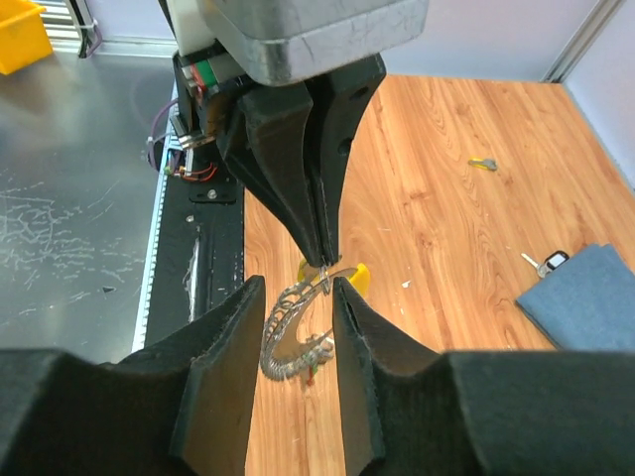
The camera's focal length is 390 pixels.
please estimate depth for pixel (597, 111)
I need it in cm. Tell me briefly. Looking through the camera, pixel (597, 111) is about 81.6 cm away.
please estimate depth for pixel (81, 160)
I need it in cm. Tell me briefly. Looking through the camera, pixel (81, 160) is about 59.4 cm away.
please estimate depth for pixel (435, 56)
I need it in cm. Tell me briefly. Looking through the camera, pixel (435, 56) is about 85.1 cm away.
